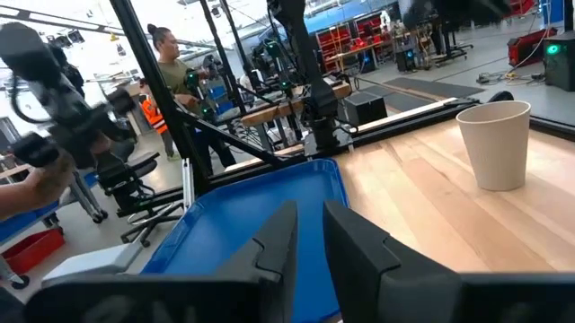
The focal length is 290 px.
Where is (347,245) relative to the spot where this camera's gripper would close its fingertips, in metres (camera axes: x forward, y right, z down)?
(-0.031, 0.006, 0.004)

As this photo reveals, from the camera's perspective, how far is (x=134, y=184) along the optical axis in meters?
0.82

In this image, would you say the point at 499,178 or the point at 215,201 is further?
the point at 215,201

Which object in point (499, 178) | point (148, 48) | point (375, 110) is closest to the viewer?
point (499, 178)

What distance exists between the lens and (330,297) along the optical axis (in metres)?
0.32

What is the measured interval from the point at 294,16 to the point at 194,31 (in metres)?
3.97

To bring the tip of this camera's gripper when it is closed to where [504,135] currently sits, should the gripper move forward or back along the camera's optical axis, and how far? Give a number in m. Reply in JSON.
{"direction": "forward", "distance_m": 0.250}

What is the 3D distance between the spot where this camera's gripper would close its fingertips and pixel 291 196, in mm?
485

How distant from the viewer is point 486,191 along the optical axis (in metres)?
0.40

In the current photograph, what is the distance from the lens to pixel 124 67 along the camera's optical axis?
4160 mm

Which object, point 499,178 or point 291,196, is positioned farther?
point 291,196

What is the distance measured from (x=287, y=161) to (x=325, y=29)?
4.56 metres

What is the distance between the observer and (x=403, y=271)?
58 mm

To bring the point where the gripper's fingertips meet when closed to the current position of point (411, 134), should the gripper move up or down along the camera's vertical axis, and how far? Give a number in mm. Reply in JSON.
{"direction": "up", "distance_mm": 82}

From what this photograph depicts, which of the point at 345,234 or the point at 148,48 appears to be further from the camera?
the point at 148,48

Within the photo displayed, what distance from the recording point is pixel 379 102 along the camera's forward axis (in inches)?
90.86

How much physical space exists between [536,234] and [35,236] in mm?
3896

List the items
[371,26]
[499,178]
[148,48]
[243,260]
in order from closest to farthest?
[243,260]
[499,178]
[148,48]
[371,26]

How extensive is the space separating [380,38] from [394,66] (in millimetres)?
573

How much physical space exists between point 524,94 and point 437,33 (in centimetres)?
247.3

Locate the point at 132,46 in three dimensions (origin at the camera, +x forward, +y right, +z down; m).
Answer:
(0.681, -0.362, -0.270)

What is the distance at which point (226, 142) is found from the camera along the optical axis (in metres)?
0.76

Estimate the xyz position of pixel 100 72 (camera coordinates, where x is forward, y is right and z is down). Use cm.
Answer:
(406.7, -261.8, -125.1)

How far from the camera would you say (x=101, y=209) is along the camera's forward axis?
3.34 meters

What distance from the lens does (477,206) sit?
380 millimetres

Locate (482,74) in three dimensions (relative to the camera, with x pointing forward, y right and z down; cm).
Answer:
(360.5, 243.9, -108.7)

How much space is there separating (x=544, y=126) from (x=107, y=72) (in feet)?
15.83
